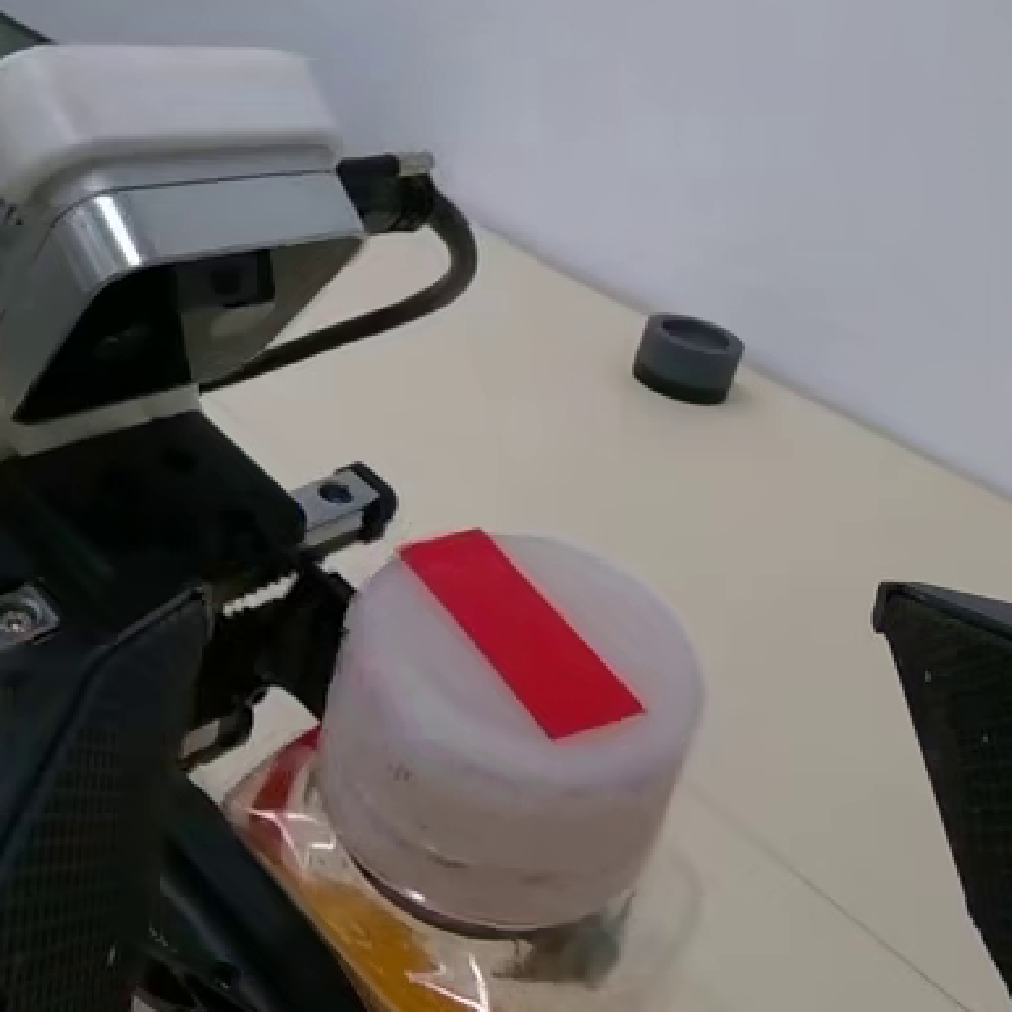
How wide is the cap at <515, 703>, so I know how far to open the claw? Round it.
4 centimetres.
